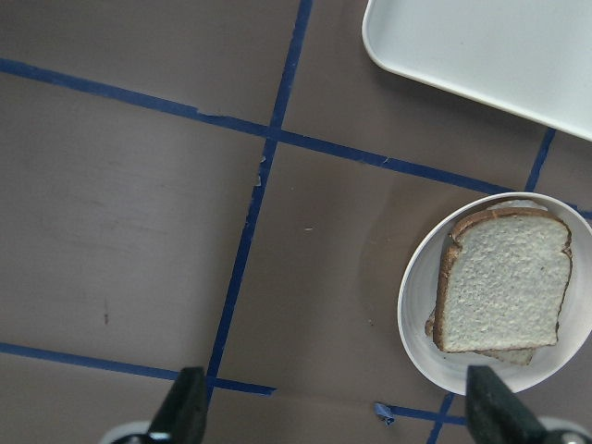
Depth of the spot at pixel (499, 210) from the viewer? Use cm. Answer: 35.8 cm
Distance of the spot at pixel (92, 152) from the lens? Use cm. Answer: 34.9 cm
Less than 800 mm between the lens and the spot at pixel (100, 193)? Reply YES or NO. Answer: YES
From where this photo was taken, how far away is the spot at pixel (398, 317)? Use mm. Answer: 383 mm
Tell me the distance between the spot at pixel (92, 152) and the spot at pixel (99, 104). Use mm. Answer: 39 mm
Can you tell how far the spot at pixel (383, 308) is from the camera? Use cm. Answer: 41.2 cm
